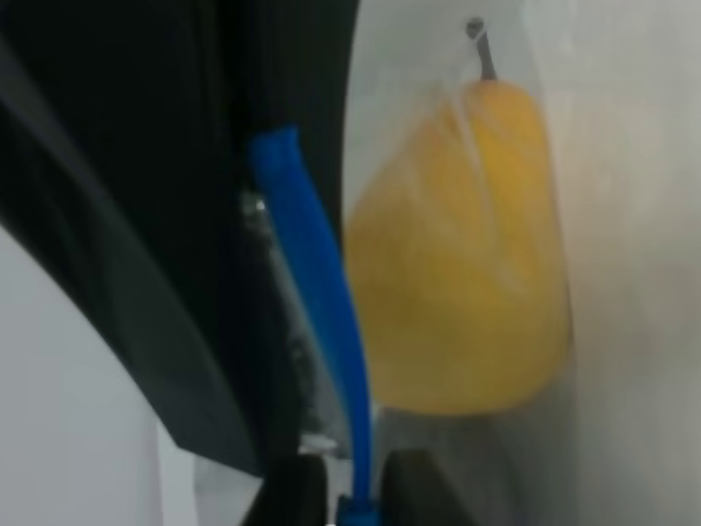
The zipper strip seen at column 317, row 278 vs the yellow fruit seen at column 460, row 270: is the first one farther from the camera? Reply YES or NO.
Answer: NO
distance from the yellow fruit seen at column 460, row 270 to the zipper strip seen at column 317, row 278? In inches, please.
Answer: 4.9 inches
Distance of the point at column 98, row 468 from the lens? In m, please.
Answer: 0.513 meters
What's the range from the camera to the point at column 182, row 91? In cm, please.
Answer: 9.1 centimeters
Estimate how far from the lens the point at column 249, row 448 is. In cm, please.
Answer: 11.5 centimeters
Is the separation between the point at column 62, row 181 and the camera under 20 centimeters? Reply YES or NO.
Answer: YES
